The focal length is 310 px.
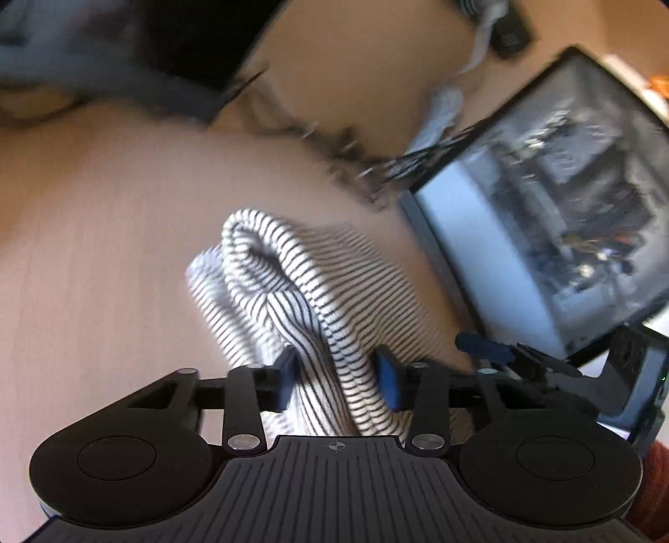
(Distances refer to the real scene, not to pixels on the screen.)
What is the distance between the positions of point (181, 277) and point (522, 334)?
36.7 centimetres

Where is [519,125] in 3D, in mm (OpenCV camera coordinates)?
(261, -219, 353)

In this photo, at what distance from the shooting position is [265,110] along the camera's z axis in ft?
1.123

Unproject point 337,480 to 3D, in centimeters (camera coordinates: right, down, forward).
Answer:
(0.0, 3.9, 5.1)

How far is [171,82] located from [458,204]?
40.4 centimetres

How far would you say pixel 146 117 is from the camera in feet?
0.745

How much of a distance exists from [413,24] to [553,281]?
1.215ft

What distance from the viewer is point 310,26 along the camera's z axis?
0.915 ft

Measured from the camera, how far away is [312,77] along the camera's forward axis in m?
0.342

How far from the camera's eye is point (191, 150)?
0.816 ft

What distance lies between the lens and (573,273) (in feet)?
0.971

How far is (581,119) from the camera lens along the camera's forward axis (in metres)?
0.284

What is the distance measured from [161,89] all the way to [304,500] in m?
0.176

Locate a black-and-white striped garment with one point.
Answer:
[293, 288]

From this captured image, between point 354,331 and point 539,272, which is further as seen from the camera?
point 539,272

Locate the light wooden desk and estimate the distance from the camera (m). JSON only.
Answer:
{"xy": [92, 259], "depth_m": 0.146}

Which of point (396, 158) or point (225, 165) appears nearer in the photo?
point (225, 165)

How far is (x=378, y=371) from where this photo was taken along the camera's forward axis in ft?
0.408

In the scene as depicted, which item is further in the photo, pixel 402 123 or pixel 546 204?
pixel 402 123

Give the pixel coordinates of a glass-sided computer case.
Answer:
[556, 217]
